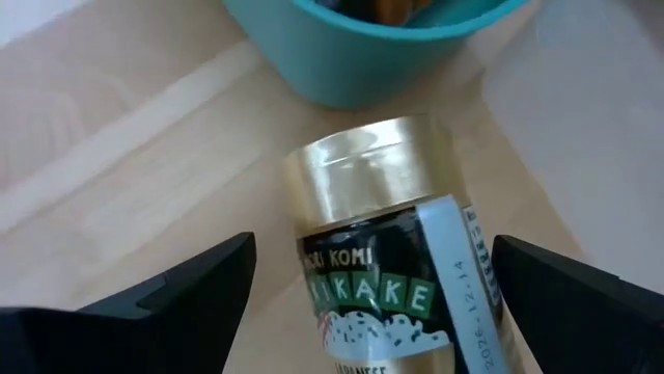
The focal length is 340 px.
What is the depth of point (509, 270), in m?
0.095
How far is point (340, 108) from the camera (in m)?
0.146
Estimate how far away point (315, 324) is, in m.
0.136
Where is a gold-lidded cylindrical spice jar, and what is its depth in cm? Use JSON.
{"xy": [405, 291], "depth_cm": 7.9}
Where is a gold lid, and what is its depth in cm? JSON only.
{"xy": [381, 166], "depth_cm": 8.1}
